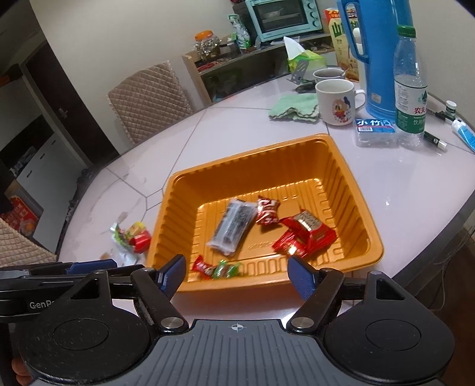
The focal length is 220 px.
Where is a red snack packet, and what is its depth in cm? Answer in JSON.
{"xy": [267, 207], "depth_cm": 32.0}
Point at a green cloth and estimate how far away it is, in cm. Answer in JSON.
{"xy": [299, 106], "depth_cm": 46.9}
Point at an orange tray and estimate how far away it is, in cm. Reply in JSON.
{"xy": [305, 173], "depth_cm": 34.6}
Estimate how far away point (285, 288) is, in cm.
25.8
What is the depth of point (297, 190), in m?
0.35
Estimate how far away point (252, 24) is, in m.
0.97
